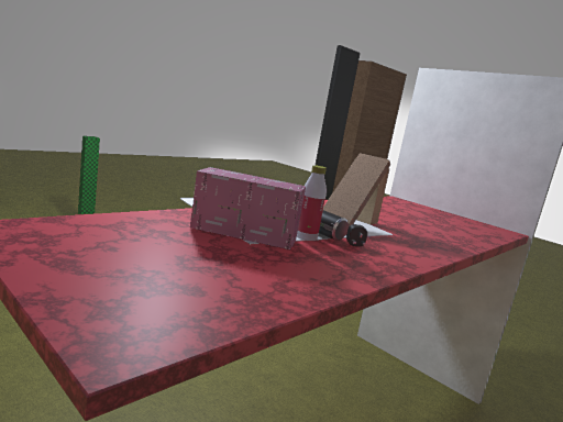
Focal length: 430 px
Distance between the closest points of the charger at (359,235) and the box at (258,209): 11.8 cm
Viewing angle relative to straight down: 77 deg
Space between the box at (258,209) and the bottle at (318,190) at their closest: 1.7 cm
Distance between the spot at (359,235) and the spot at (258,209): 23.9 cm
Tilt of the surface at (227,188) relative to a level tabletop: 90 deg
